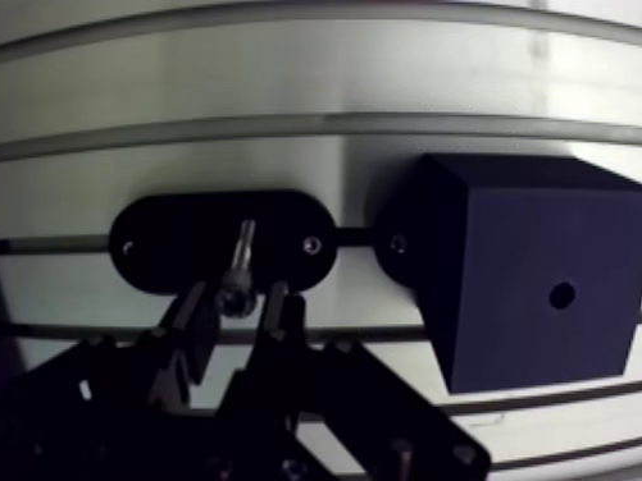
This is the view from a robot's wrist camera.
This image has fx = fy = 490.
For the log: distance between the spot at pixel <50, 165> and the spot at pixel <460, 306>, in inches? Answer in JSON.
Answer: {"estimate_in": 7.6}
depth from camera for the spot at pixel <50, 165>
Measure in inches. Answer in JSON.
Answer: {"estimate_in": 8.2}
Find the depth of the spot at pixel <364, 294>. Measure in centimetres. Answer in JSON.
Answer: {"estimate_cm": 22.8}
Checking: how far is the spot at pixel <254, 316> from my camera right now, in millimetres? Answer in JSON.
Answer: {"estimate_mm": 234}
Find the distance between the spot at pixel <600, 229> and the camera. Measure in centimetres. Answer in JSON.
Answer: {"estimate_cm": 14.3}
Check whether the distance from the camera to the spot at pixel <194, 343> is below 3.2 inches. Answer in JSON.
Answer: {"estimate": false}
